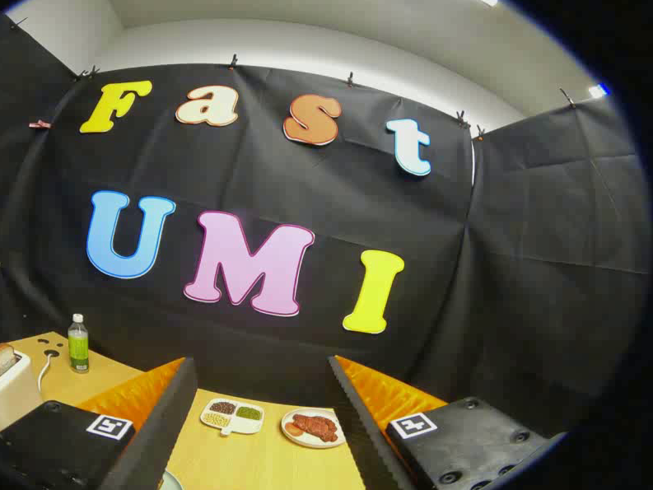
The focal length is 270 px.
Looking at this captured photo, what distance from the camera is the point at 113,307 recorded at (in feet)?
2.137

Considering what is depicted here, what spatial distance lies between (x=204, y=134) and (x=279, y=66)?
517 mm

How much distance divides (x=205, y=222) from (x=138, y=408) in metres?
0.756

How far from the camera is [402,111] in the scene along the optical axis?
3.173 ft

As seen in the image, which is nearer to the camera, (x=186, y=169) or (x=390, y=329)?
(x=186, y=169)

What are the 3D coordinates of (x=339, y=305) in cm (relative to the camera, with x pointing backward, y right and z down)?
(-81.8, 4.6, 21.1)

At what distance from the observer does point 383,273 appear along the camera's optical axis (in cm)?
86.5

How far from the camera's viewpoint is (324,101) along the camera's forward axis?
2.937 ft

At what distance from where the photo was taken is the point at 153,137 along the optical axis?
738mm

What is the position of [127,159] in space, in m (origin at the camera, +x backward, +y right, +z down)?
(-0.708, -0.671, -0.359)

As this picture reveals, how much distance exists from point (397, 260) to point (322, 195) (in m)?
0.345

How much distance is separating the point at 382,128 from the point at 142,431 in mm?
1089

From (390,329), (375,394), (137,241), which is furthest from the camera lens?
(390,329)

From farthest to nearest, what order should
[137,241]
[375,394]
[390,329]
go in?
[390,329] → [137,241] → [375,394]

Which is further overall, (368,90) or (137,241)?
(368,90)

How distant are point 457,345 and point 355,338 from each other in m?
0.409

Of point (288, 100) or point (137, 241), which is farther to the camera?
point (288, 100)

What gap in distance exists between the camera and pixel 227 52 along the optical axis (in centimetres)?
86.7

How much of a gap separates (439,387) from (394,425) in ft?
3.291

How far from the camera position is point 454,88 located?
111.8cm

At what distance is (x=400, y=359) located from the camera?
2.812ft

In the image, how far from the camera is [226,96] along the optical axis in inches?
32.17

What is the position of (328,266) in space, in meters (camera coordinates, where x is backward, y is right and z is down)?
(-0.823, 0.009, 0.074)
